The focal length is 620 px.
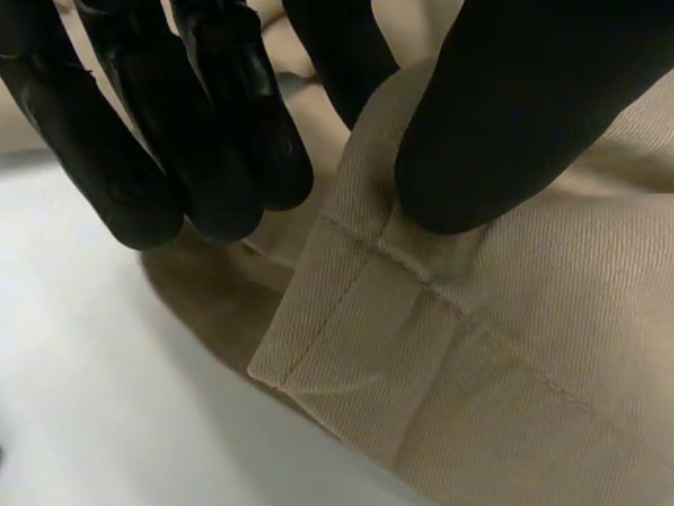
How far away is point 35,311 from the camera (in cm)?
24.2

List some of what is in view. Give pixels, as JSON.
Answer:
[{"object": "garment", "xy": [544, 340]}]

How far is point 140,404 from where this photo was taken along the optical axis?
20.7cm

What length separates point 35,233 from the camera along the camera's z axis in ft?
0.884

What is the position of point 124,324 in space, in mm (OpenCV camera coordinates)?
(-80, 27, 229)

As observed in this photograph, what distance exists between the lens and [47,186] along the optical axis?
0.935 feet

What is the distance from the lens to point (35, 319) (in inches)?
9.43

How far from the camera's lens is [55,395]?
21.6 cm

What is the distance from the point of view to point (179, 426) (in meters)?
0.201

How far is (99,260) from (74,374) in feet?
0.170

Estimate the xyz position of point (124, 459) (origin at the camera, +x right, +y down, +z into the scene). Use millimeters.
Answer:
(-69, 68, 197)

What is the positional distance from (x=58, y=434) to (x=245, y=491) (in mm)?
72

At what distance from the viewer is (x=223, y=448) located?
0.194 m
